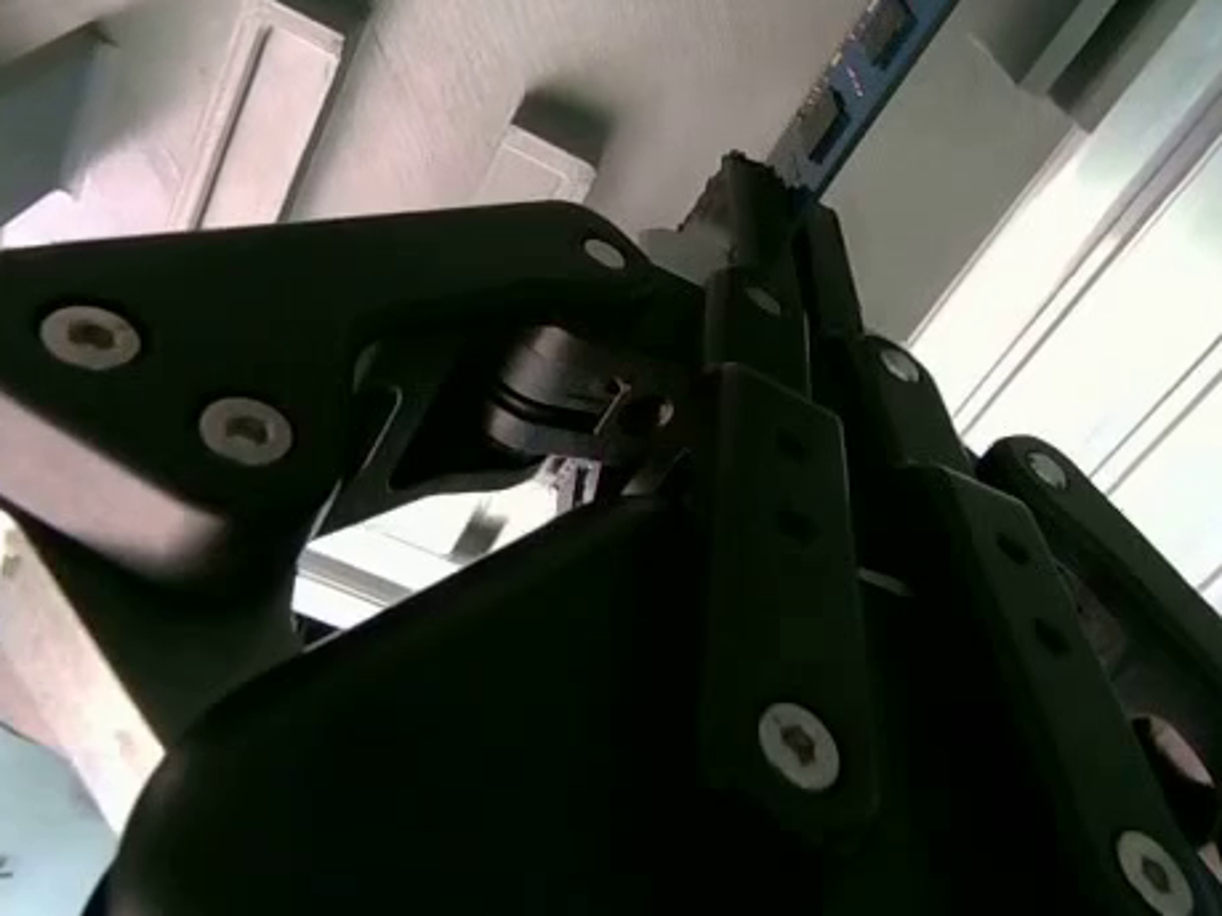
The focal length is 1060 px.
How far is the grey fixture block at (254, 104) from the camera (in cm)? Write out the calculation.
Actual size ≈ 1.8 cm
Edge pixels: (216, 90), (317, 129)
Apparent size = √((317 − 216)² + (129 − 90)²) = 108 px
Depth = focal length × actual size / apparent size = 1060 × 1.8 / 108 = 17.7 cm
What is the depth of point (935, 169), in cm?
19.8
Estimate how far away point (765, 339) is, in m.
0.115
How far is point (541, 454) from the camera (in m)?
0.115
